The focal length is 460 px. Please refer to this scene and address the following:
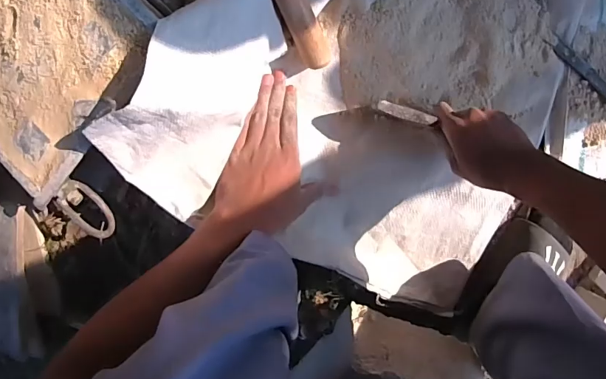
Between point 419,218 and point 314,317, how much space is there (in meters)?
0.189

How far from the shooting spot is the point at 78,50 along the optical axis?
0.380 meters

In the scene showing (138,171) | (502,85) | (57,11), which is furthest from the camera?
(502,85)

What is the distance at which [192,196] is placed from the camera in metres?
0.471

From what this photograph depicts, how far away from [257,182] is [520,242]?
357 millimetres

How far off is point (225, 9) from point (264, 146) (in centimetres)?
15.2

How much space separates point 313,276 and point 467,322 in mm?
227

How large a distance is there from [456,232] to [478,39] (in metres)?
0.243

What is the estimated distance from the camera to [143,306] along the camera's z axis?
365 millimetres

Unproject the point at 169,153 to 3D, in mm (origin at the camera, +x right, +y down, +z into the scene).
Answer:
(-135, -36, 446)

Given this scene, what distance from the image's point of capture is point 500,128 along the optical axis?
42.8cm

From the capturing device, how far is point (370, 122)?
539 millimetres

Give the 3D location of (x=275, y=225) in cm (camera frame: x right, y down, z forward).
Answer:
(-2.9, 3.7, 47.5)

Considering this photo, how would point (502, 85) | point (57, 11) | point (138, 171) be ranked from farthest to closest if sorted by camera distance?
point (502, 85)
point (138, 171)
point (57, 11)

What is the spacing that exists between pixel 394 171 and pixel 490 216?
14.1 centimetres

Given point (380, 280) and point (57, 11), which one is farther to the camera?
point (380, 280)

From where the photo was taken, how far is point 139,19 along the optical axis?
1.229 ft

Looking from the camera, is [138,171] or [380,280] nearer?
[138,171]

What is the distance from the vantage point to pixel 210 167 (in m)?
0.469

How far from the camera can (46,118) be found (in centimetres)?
39.9

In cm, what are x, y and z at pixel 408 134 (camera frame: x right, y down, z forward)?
(12.9, -6.7, 54.7)

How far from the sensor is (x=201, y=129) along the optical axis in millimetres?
435

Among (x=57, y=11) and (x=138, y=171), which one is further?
(x=138, y=171)
